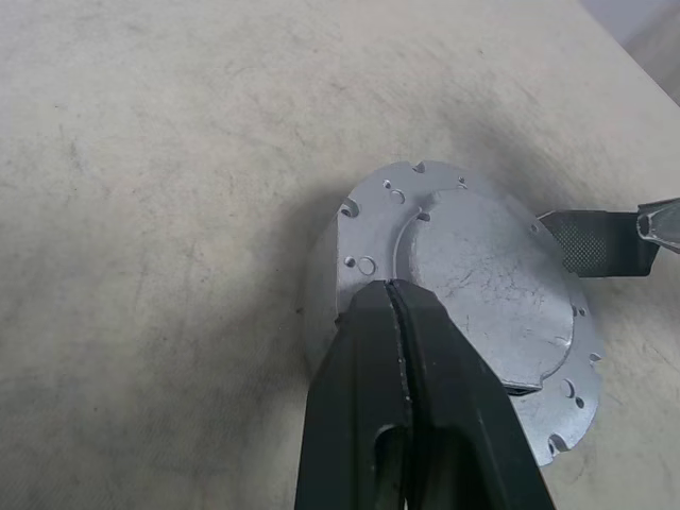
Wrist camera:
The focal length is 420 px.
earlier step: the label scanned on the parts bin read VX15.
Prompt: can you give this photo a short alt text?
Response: a dark gripper reaches over a round silver metal part on a scuffed pale table.

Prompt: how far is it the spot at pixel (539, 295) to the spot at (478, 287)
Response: 2.2cm

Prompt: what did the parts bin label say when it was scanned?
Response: the parts bin label said VX15.

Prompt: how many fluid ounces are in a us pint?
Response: 16 fluid ounces

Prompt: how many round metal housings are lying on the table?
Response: just one

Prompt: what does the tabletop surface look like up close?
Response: it's a pale, dull surface with lots of faint scuffs and scratches.

